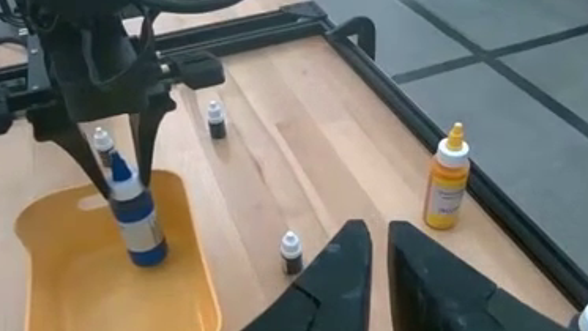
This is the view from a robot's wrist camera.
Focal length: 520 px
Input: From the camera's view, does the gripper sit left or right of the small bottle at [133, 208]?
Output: right
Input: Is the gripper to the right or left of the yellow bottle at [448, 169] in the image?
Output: left
